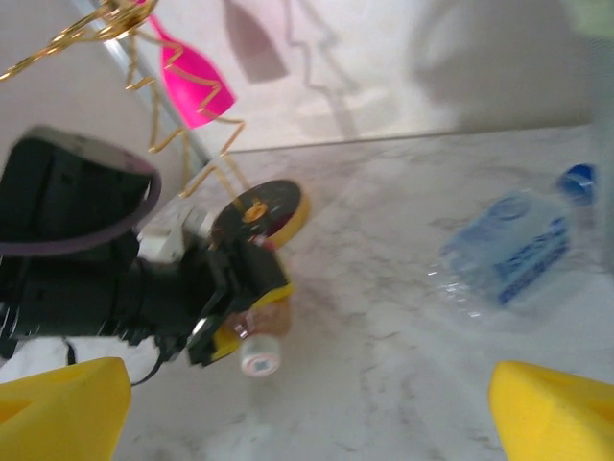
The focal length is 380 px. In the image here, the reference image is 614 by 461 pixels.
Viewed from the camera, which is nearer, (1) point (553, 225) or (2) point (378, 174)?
(1) point (553, 225)

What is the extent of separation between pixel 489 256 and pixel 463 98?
0.28 m

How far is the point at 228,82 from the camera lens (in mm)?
662

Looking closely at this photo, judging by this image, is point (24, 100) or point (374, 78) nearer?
point (374, 78)

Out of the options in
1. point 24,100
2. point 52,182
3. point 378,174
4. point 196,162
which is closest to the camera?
point 52,182

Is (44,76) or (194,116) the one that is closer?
(194,116)

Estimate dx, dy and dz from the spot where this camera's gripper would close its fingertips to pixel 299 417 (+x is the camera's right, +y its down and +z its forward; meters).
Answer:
(-0.006, 0.115, 0.217)

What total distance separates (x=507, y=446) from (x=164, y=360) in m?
0.27

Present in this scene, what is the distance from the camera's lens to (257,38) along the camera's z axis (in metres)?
0.56

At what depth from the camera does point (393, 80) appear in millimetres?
504

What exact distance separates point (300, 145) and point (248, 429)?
0.49 meters

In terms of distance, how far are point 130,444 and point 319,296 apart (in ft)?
0.77

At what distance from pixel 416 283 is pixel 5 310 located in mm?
309

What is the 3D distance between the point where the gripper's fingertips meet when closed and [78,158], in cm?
17.7

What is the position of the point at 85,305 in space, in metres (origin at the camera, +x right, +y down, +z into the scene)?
(-0.134, 0.044, 0.226)

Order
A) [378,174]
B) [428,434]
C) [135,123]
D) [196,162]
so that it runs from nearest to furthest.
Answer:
[428,434] → [378,174] → [135,123] → [196,162]

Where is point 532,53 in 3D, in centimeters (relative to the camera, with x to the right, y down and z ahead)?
(24.2, -19.3, 40.0)

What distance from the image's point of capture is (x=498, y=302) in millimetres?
289

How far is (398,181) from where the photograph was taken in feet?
1.59

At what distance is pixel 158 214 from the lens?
74.0 centimetres

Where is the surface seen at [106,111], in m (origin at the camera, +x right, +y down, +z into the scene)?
(-0.389, -0.236, 0.726)

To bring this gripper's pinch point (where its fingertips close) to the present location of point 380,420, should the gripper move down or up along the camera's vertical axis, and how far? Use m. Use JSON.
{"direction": "down", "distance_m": 0.103}

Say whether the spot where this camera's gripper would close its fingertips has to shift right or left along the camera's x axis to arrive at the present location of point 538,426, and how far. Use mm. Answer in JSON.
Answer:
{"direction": "right", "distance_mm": 46}

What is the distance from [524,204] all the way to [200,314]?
0.858 feet

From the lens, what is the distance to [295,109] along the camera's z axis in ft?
2.08

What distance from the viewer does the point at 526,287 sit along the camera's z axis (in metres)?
0.29

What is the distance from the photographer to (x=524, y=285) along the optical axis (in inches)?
11.46
